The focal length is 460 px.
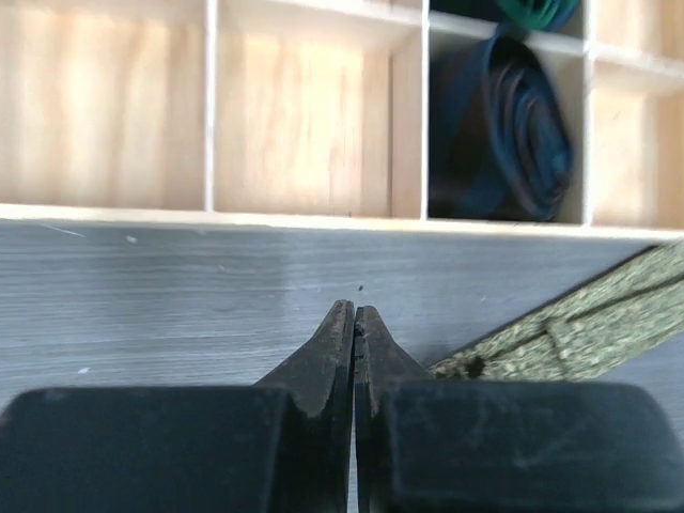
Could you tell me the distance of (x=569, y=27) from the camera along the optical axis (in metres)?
0.28

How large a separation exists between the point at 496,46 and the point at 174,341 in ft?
0.75

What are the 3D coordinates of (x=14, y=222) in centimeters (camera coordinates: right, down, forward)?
(-16.5, -1.7, 23.7)

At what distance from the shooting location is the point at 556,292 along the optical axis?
32.1 centimetres

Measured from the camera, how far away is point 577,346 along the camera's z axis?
30.7 centimetres

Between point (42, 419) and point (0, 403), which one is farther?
point (0, 403)

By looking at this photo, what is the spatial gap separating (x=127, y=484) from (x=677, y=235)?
347 mm

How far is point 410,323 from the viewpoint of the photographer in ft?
0.96

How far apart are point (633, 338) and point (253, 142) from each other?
295 millimetres

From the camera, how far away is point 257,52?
265mm

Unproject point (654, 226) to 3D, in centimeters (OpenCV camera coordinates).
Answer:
(23.7, -2.3, 33.9)

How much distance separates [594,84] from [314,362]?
0.32 meters

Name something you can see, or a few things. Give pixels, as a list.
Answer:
- tie [644,299]

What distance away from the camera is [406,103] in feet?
0.86

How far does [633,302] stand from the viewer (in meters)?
0.32

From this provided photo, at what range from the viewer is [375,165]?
0.28 m

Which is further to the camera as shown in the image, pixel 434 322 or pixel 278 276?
pixel 434 322

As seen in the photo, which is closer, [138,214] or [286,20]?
[138,214]
